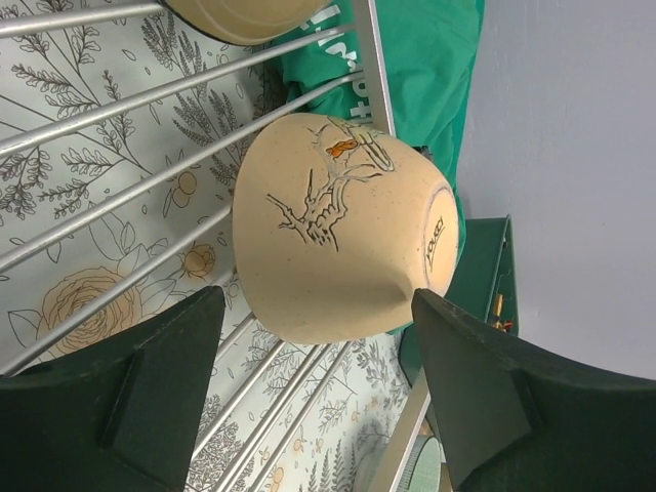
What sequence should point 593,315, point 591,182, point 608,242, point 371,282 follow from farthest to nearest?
1. point 593,315
2. point 608,242
3. point 591,182
4. point 371,282

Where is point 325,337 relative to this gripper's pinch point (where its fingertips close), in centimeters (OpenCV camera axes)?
(0.4, 1.6, 0.8)

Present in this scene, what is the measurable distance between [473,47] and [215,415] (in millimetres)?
283

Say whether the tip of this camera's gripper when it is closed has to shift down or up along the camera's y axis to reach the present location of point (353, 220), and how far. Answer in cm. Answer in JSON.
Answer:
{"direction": "up", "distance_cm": 2.8}

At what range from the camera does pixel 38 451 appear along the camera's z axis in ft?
0.188

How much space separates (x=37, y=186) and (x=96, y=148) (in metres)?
0.026

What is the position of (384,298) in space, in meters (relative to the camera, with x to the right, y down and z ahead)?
(0.022, 0.017, 0.139)

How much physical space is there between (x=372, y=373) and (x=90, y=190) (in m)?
0.307

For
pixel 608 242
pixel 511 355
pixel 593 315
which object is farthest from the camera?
pixel 593 315

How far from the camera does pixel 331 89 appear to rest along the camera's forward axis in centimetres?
20.3

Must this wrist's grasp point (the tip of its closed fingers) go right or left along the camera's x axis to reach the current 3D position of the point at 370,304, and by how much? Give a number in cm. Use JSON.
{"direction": "right", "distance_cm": 1.9}

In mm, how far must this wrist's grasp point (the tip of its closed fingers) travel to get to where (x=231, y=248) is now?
83

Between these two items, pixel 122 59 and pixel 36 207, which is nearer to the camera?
pixel 36 207

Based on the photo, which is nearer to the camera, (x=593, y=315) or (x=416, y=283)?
(x=416, y=283)

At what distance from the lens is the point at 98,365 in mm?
77

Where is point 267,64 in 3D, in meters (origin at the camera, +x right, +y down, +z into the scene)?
(-0.030, -0.105, 0.226)

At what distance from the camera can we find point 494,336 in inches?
3.84

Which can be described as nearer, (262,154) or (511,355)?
(511,355)

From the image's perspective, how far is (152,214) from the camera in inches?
6.88

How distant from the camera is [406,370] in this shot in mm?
441

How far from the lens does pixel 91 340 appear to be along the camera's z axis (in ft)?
0.512

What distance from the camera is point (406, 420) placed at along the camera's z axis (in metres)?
0.207

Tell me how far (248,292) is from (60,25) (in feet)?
0.317

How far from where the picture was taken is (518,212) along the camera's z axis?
0.539 m

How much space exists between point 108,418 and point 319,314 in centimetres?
8.4

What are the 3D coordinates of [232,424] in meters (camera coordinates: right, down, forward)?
(-0.050, 0.099, 0.227)

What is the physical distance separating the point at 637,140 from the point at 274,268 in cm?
44.7
